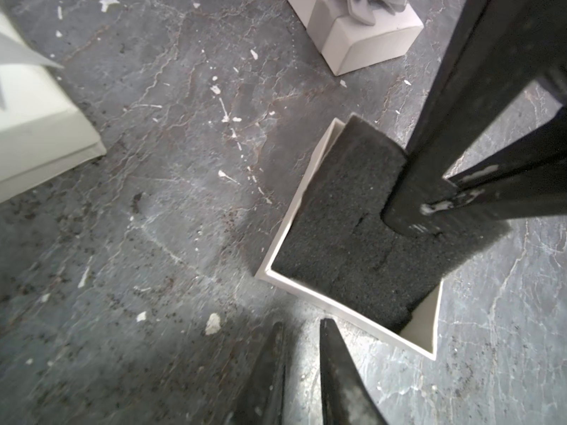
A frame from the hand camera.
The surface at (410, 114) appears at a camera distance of 7 inches.
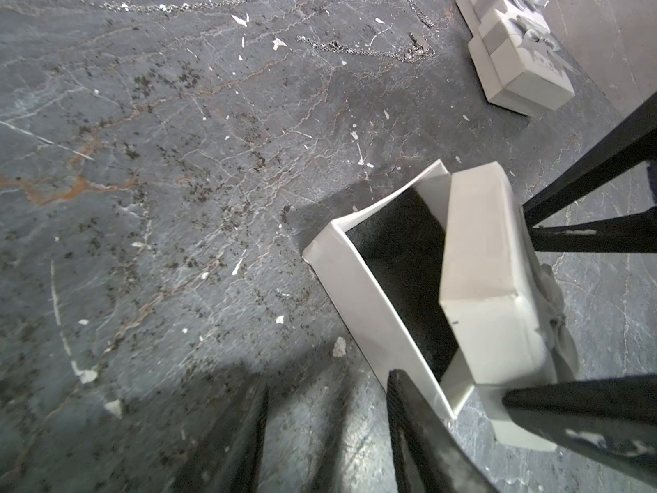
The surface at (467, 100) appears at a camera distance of 9 inches.
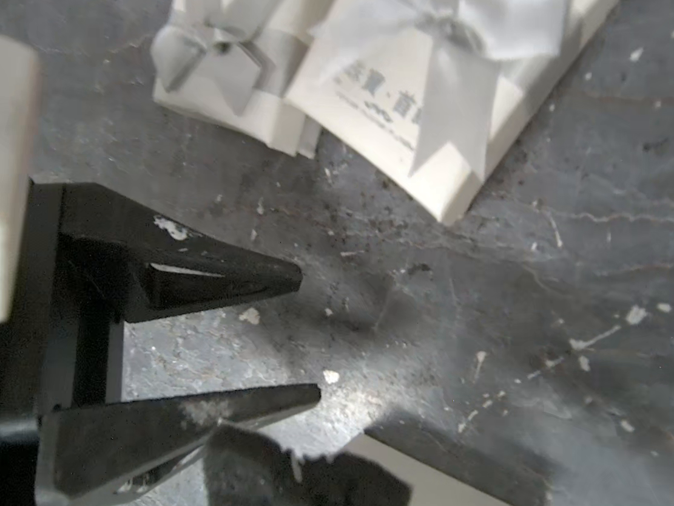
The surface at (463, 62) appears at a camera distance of 5 inches.
